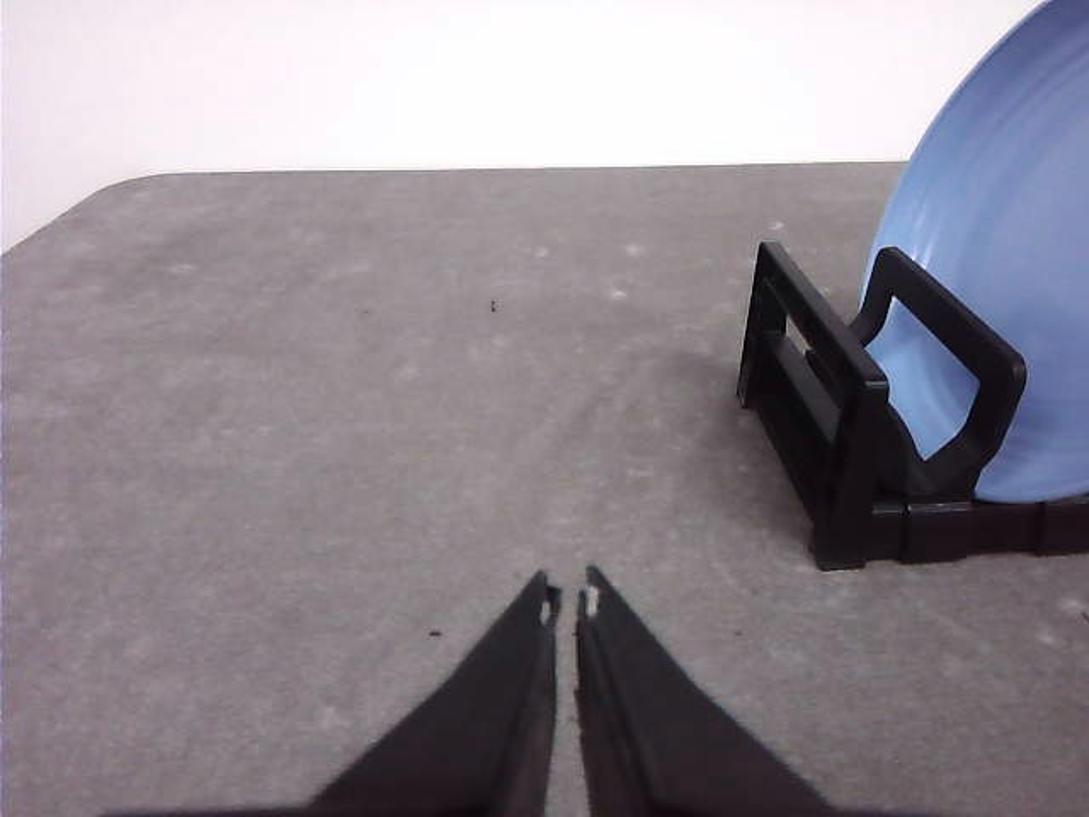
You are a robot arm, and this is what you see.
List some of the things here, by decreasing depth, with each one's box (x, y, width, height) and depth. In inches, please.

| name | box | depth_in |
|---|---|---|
| light blue plate | [868, 0, 221, 502] | 13.3 |
| black dish rack | [737, 242, 352, 326] | 11.7 |

